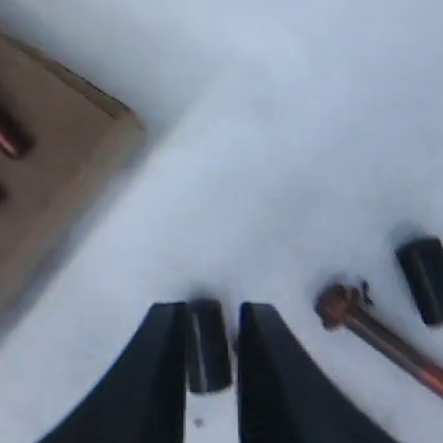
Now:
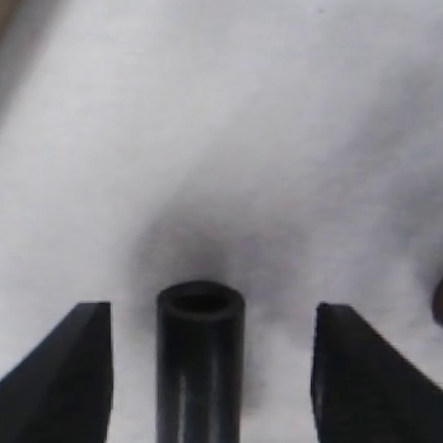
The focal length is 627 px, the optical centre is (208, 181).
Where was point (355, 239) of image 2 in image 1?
[280, 274]
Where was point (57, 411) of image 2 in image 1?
on the gripper
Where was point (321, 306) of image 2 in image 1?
on the gripper
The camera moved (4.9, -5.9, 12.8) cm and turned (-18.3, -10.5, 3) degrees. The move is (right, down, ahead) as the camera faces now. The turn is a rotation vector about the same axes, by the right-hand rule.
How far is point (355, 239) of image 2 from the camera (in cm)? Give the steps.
In image 1: (280, 274)
Lens distortion: small
Corrected for the turn = (280, 274) rotated by (18.3, 10.5, -3) degrees = (402, 64)
Shift in y = 64 - 239 = -175 px
Pixels from centre = 64 - 181 = -117 px
Depth = (focal length * move down - pixels from centre * move ahead) / shift = (627 * (-5.9) - (-117) * 12.8) / (-175) = (-3699.3 - (-1497.6)) / (-175) = -2201.7 / (-175) = 12.6 cm
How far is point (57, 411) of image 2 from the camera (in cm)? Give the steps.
In image 1: it moves with the camera, so can't triangulate
Estimated depth: about 8.0 cm
